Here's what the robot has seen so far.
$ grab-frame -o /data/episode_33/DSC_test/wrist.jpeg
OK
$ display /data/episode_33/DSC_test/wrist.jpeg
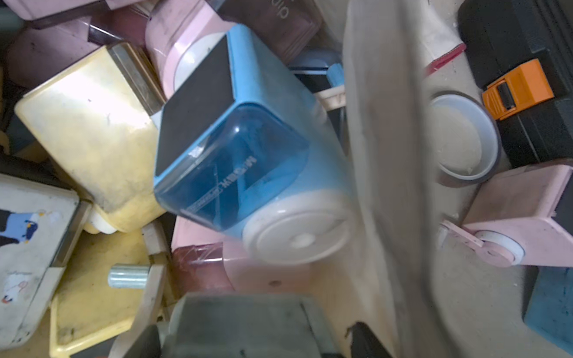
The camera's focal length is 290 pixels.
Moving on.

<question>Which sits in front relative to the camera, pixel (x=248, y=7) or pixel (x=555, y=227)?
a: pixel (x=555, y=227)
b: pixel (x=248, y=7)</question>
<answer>b: pixel (x=248, y=7)</answer>
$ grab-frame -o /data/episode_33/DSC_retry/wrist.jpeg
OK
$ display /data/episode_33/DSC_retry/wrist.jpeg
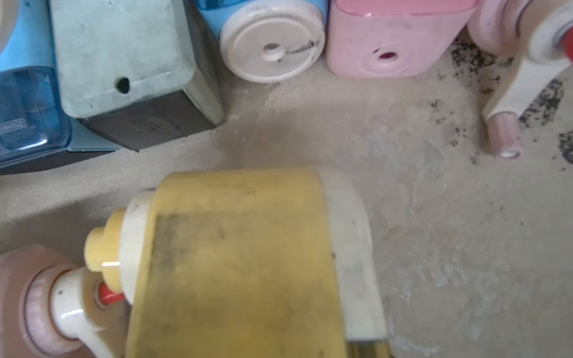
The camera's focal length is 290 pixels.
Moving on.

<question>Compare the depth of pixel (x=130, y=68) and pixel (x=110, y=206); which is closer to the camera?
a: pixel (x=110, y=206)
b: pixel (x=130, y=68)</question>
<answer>b: pixel (x=130, y=68)</answer>
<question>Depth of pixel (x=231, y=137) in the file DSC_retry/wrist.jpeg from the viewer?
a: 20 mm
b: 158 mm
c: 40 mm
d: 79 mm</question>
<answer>b: 158 mm</answer>
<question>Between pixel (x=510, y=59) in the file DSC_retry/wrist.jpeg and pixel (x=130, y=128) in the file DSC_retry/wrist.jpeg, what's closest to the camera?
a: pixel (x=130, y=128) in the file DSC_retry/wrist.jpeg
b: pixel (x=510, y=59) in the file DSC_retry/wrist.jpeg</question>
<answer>a: pixel (x=130, y=128) in the file DSC_retry/wrist.jpeg</answer>
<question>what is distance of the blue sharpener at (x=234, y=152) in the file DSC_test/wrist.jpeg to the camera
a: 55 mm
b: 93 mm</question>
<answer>b: 93 mm</answer>
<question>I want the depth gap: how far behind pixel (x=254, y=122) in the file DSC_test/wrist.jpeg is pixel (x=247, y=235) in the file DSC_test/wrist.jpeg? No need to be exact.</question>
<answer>22 mm</answer>
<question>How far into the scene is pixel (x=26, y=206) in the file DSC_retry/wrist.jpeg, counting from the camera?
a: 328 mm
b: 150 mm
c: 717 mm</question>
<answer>b: 150 mm</answer>
